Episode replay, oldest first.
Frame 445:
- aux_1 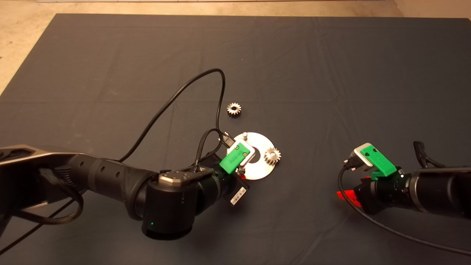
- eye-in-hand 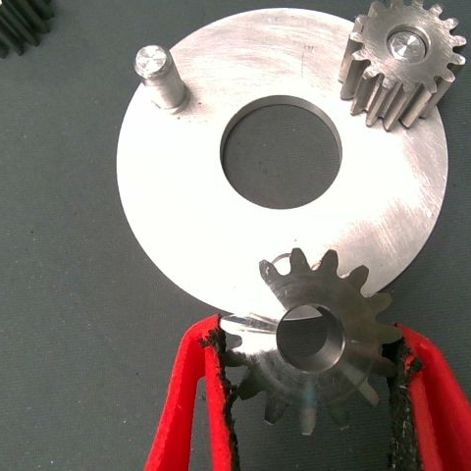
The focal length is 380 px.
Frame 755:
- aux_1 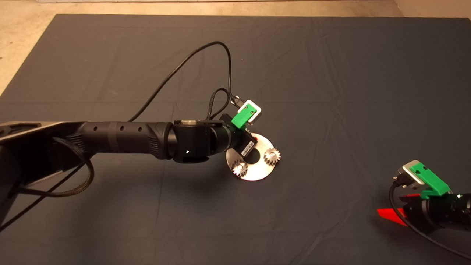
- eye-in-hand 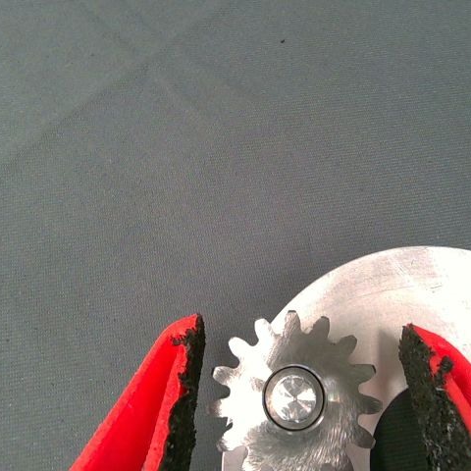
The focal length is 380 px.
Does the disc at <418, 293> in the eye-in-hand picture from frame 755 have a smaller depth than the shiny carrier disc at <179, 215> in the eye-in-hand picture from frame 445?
yep

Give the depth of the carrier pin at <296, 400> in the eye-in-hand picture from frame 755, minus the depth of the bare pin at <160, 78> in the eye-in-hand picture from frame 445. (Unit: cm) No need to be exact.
-5

